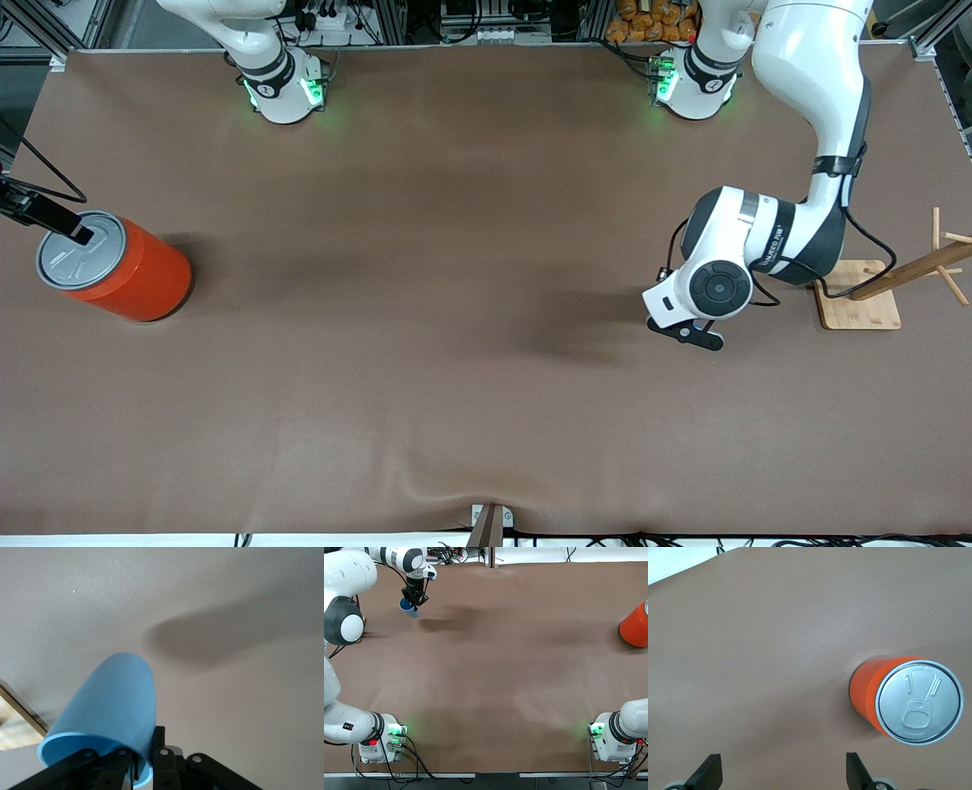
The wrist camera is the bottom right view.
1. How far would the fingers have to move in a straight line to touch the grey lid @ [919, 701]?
13.1 inches.
